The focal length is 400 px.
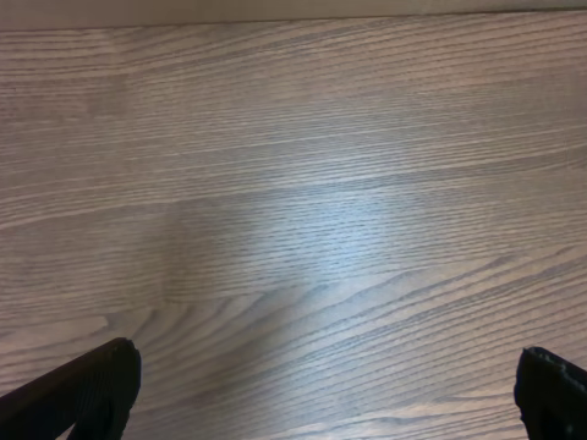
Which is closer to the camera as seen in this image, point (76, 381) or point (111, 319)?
point (76, 381)

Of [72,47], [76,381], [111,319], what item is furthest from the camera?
[72,47]

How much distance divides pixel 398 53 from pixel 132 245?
30.9 centimetres

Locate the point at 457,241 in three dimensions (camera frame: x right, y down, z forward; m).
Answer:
(0.159, 0.021, 0.372)

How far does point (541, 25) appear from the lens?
0.405m

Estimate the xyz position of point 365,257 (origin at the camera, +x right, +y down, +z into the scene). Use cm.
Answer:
(6.7, 3.5, 36.5)

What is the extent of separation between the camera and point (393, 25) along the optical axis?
393 millimetres

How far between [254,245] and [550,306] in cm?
29.6

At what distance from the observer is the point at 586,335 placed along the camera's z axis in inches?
14.50

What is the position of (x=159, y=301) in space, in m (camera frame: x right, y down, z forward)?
(-0.113, 0.069, 0.350)

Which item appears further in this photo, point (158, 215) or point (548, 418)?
point (158, 215)

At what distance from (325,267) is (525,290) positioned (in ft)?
0.656

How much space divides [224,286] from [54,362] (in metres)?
0.147

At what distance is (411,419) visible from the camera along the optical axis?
1.147ft

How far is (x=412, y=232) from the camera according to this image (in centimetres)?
37.0

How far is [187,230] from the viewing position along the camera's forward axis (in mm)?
358

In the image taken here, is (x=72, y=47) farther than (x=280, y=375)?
Yes

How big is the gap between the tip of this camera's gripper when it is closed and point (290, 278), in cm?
26.4

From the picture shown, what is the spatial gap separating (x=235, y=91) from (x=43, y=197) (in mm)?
188

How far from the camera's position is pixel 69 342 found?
1.122ft

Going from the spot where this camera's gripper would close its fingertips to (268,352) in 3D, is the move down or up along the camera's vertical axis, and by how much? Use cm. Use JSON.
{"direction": "down", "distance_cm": 8.2}

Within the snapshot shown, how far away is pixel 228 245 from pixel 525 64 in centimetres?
35.8

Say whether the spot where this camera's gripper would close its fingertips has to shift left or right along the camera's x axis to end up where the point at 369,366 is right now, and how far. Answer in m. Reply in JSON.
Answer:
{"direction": "right", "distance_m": 0.061}

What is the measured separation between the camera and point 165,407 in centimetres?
34.0

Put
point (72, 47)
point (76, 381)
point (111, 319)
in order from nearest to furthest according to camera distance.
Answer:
point (76, 381) → point (111, 319) → point (72, 47)

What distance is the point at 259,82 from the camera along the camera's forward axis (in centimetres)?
37.8

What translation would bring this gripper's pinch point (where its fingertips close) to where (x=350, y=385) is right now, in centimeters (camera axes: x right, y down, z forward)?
(4.3, 11.4, 25.5)
